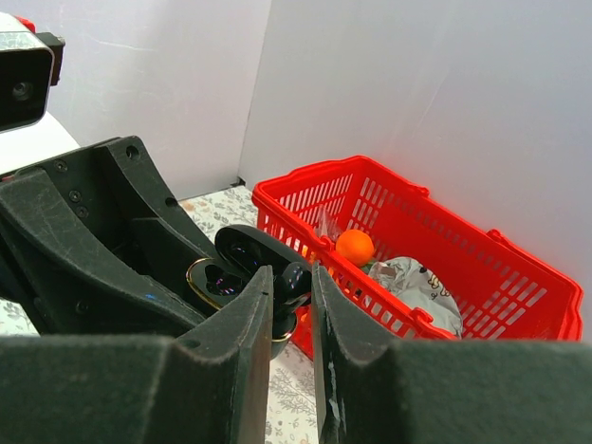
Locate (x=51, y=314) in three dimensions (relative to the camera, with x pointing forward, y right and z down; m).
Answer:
(0.156, -0.104, 0.039)

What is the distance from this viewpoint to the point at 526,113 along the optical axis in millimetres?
576

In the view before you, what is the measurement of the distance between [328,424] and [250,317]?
0.030 meters

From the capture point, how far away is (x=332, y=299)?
4.12 inches

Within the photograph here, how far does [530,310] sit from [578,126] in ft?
0.981

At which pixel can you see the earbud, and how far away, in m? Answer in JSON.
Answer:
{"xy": [296, 277], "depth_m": 0.143}

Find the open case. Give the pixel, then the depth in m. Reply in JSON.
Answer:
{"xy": [226, 270], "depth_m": 0.171}

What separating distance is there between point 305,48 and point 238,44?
0.147m

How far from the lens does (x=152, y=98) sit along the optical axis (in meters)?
0.741

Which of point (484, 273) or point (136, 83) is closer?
point (484, 273)

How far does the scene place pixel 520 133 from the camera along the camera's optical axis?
23.14 inches

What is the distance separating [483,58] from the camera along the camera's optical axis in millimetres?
591

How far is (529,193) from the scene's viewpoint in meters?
0.602

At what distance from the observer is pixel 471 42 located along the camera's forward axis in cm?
59.6

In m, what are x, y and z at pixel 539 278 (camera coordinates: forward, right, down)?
(0.601, 0.397, 0.092)

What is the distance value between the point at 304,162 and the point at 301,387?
1.661 ft

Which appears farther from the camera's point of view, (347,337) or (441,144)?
(441,144)

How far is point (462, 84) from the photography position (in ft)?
2.041

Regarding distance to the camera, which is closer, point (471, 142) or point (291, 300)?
point (291, 300)
